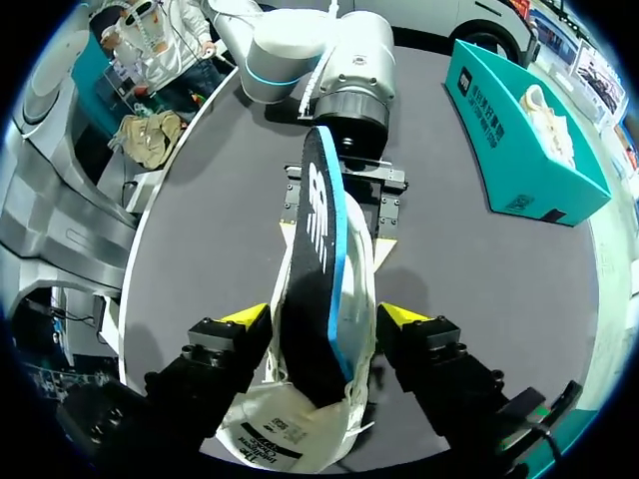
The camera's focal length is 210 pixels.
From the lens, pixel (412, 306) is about 21.9 cm away.
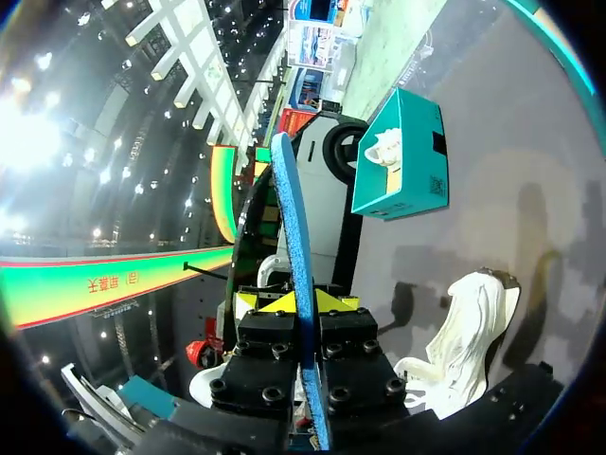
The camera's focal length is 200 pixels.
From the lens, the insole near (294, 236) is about 9.0 cm away.
